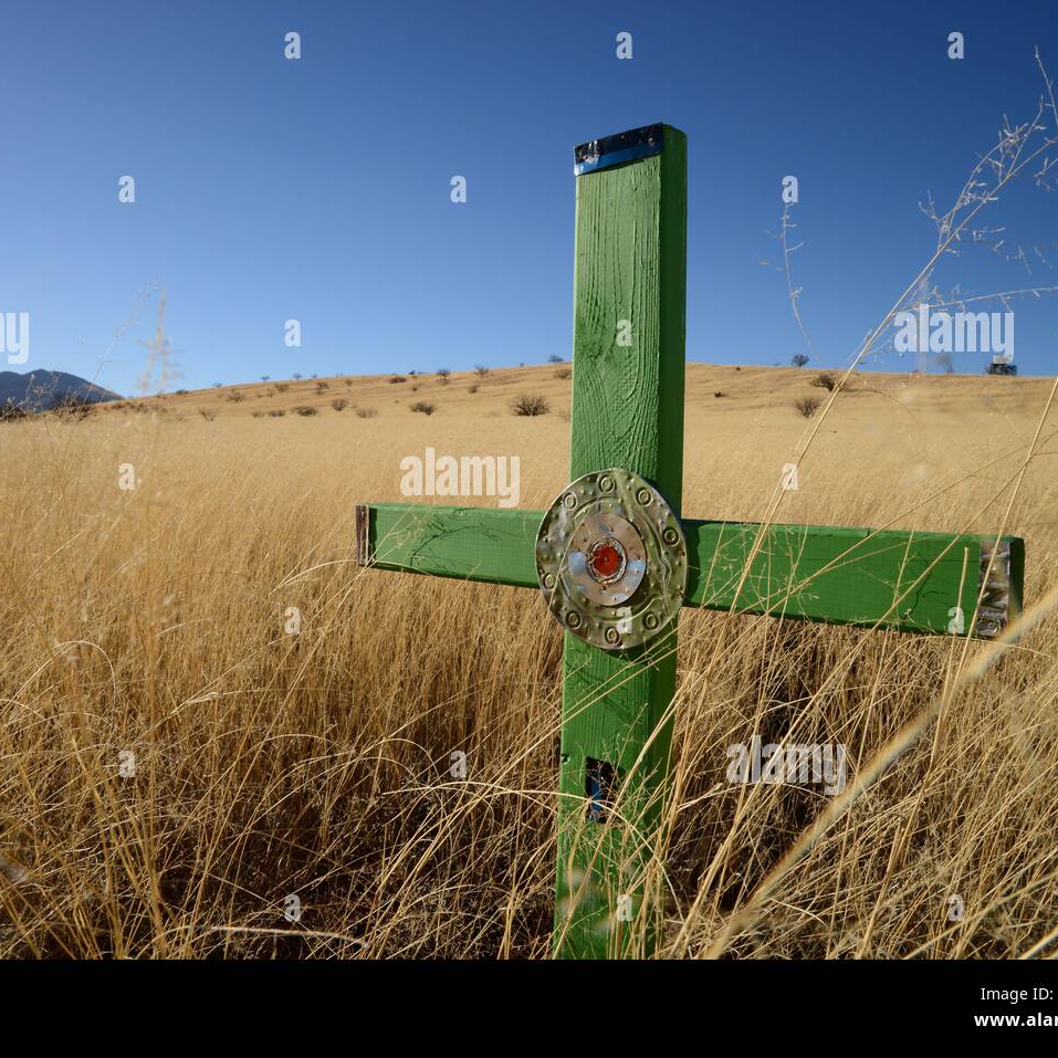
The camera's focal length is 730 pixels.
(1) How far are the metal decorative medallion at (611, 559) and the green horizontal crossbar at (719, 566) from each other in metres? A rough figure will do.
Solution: About 0.09 meters, straight-line.
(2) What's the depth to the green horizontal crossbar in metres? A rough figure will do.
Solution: I'd estimate 0.59 meters.
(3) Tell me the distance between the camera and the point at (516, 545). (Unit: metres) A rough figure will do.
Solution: The point at (516, 545) sits about 0.70 meters away.
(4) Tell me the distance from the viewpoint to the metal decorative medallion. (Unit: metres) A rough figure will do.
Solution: Roughly 0.60 meters.
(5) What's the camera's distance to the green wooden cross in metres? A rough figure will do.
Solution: The green wooden cross sits about 0.59 meters away.
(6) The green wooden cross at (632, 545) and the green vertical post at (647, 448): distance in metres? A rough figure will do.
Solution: The distance is about 0.08 meters.
